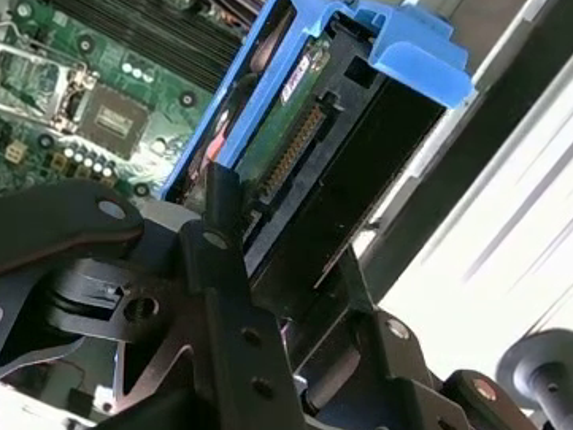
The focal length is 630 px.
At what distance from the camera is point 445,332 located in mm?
532

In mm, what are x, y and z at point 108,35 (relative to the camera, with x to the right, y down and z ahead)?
(-114, -115, 403)

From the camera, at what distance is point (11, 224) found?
3.55 inches

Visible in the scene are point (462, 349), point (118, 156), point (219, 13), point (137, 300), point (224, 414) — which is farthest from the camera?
point (462, 349)

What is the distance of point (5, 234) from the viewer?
8.8 centimetres

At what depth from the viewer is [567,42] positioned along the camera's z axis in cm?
26.7

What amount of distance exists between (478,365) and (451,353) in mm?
28

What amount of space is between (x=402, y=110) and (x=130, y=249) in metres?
0.057

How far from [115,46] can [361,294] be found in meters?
0.327

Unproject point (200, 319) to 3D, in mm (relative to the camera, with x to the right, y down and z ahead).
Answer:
(-13, 15, 91)

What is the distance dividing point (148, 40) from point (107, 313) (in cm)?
32.9

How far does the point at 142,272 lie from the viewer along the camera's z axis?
4.23 inches

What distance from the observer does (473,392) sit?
0.377 ft

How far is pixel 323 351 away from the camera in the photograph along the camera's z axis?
132mm

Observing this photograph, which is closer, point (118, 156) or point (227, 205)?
point (227, 205)

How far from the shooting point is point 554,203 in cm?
48.8

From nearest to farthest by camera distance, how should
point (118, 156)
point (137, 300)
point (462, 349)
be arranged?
1. point (137, 300)
2. point (118, 156)
3. point (462, 349)

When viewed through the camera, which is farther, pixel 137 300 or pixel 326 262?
pixel 326 262

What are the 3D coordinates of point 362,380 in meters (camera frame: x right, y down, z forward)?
(0.014, 0.030, 0.114)

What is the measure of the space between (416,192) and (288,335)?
6.58 inches

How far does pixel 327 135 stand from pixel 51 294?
62 mm

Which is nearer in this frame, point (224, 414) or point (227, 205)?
point (224, 414)

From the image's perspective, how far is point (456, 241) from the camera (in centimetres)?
49.8
